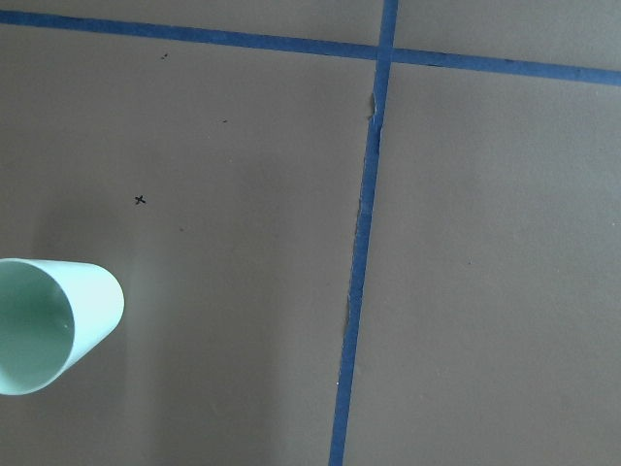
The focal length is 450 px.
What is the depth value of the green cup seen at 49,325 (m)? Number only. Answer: 0.324
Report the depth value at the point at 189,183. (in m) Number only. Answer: 0.330
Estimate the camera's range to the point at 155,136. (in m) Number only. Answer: 0.330
